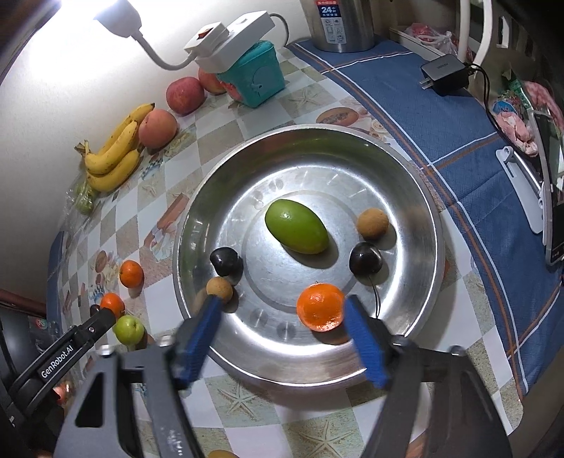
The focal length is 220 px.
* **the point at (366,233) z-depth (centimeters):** 16.4
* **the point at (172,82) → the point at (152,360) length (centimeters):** 44.2
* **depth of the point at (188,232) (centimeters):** 20.4
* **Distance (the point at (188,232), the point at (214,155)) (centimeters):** 11.9
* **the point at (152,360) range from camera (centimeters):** 6.1
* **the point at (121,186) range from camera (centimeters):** 33.2
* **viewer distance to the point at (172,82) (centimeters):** 28.8
